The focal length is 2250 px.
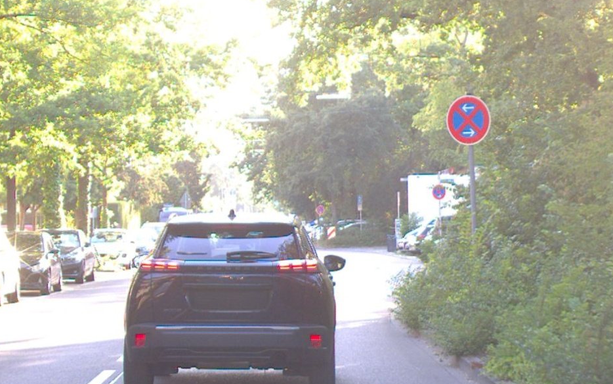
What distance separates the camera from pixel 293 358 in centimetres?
1784

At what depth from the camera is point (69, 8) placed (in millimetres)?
37813

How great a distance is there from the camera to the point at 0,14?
1549 inches

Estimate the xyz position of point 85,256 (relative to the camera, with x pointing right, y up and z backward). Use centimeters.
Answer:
(-600, -174, -6108)

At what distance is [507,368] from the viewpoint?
20282mm

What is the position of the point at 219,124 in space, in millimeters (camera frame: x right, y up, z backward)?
(-3044, 2332, -78871)

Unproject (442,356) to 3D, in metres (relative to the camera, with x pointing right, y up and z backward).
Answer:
(1.51, -1.80, -24.78)

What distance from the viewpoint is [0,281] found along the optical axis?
139 feet

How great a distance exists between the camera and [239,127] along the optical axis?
7624 cm

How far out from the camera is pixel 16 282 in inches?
1675

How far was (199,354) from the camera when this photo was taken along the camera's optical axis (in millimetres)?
17666

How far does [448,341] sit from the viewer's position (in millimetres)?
27834
